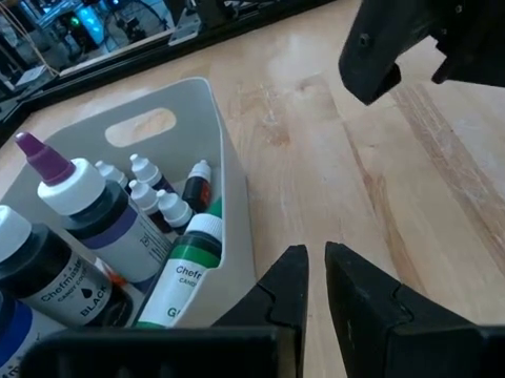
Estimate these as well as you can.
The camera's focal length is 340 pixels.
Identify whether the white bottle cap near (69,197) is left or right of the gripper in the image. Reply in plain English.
To reach the white bottle cap near (69,197), the hand has to go left.
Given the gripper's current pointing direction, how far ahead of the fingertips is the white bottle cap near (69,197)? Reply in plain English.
Projected onto the approach axis, the distance from the fingertips to the white bottle cap near (69,197) comes to 0.051m.
